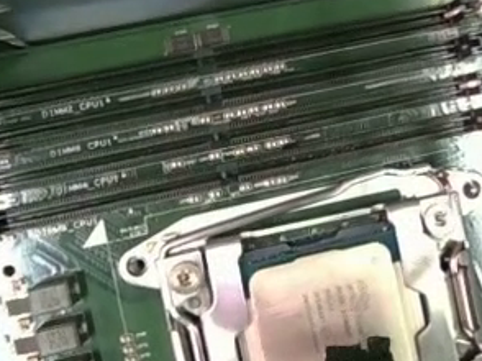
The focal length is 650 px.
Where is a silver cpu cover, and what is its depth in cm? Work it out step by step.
Location: (272, 281)
Edges: (176, 355), (477, 290)
Span in pixels = √((477 − 176)² + (355 − 290)²) = 308 px
Actual span ≈ 8.2 cm
Distance = focal length × actual span / span in pixels = 650 × 8.2 / 308 = 17.3 cm
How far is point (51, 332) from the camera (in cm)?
16.2
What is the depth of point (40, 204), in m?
0.168
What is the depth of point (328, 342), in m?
0.170
